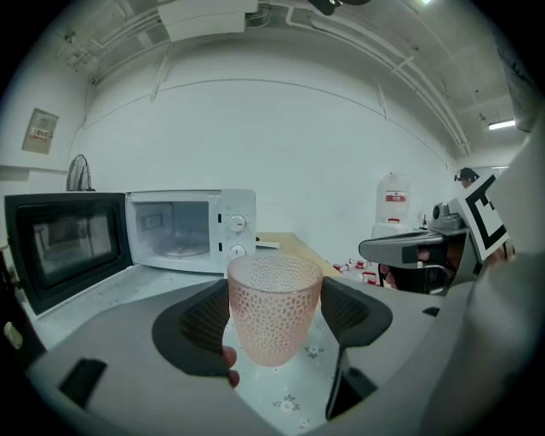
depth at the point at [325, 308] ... 2.9 inches
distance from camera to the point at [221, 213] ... 11.4 inches
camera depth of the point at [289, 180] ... 37.9 inches
